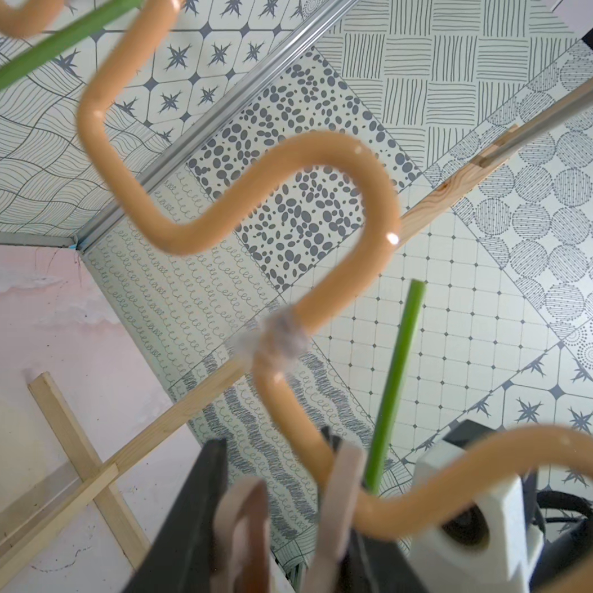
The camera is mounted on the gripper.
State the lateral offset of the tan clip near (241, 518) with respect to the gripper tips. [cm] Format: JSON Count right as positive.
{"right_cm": -0.6}
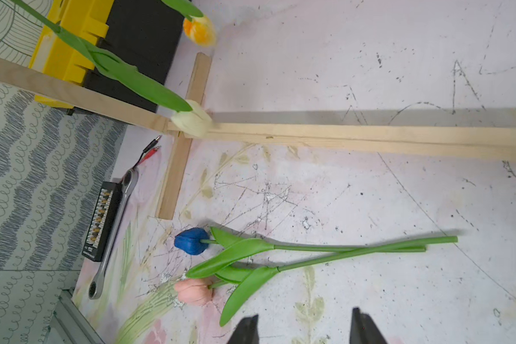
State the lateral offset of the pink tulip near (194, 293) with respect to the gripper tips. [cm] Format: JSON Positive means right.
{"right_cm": -13.1}
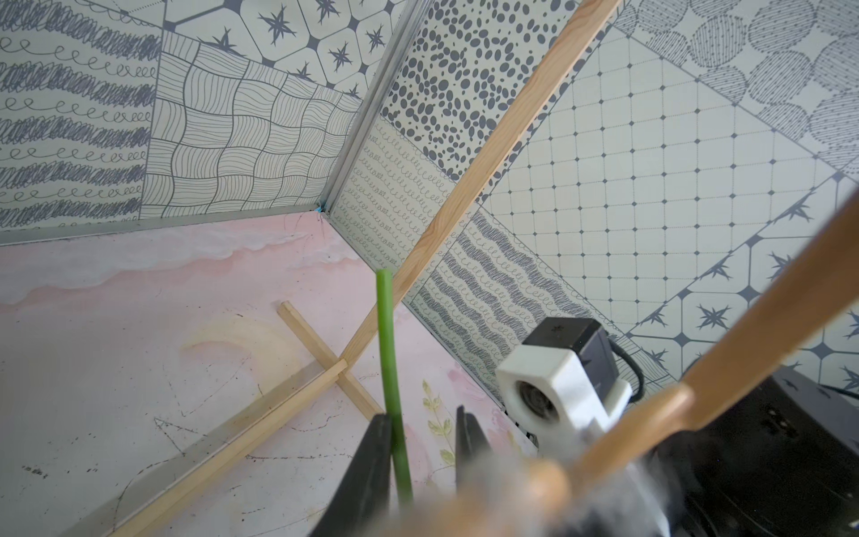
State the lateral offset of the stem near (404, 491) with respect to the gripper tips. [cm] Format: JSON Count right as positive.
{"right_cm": -0.5}
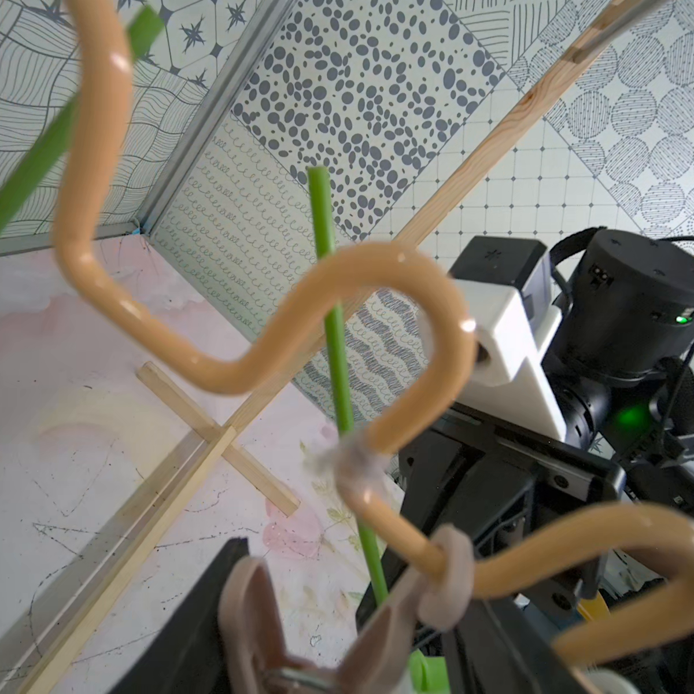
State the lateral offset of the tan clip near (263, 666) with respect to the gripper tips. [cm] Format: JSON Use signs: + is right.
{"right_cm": -1.6}
